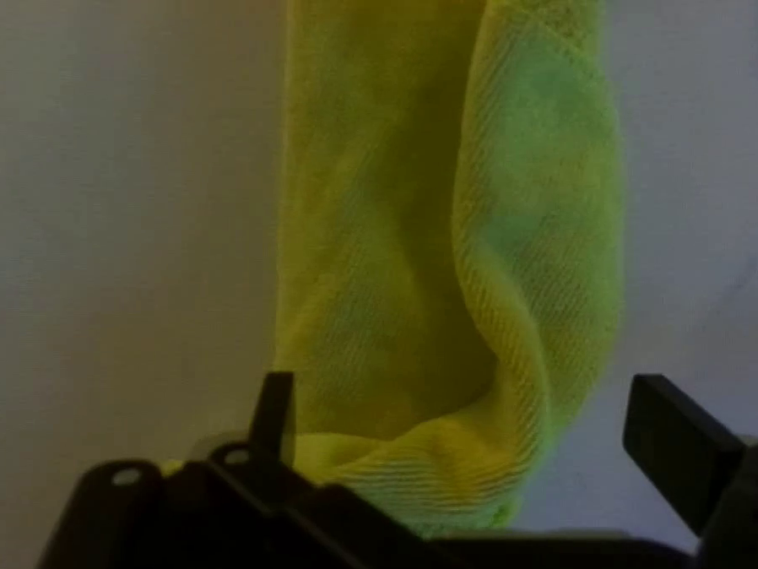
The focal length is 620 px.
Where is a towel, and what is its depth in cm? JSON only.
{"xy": [450, 302], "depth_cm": 20.0}
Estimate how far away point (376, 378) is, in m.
0.200
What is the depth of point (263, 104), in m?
0.222
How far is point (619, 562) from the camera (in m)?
0.091
